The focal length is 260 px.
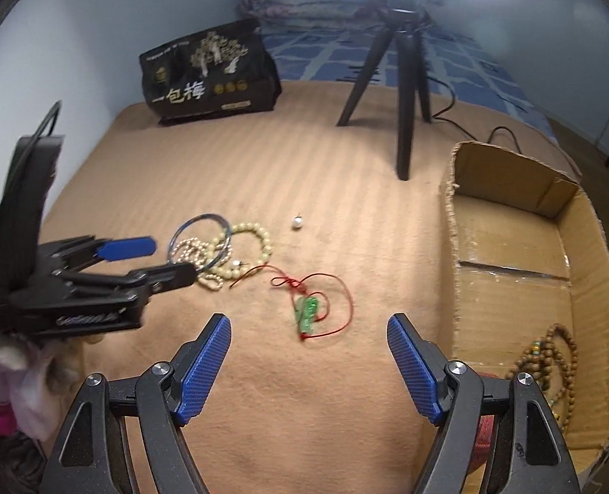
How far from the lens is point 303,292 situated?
192mm

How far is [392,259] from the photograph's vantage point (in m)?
0.197

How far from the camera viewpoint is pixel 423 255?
194mm

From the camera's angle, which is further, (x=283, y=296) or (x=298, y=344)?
(x=283, y=296)

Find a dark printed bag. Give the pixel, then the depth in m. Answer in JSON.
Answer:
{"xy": [205, 77], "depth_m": 0.305}

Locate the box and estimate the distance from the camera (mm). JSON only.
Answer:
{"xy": [517, 181], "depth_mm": 175}

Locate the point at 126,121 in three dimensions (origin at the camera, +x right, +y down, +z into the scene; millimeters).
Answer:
(-426, -300, 443)

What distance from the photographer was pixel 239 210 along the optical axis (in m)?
0.245

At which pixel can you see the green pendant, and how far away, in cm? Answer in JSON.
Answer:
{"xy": [306, 310], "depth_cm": 18.4}

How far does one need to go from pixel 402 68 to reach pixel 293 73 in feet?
1.131

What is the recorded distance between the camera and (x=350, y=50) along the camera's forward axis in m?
0.520

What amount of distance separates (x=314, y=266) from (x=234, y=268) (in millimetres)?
68

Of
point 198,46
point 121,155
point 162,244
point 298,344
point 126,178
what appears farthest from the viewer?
point 121,155

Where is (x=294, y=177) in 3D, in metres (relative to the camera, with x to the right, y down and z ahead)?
(-0.010, -0.072, 0.258)

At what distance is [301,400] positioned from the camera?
0.493ft

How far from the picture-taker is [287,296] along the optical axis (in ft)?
0.631

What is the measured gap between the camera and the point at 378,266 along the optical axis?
0.640 ft

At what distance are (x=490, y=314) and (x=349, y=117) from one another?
27.6 cm

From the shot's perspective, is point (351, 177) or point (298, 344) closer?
point (298, 344)

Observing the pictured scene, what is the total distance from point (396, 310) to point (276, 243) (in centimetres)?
11.3

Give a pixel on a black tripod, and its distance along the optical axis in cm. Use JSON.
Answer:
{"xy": [404, 98], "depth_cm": 20.1}
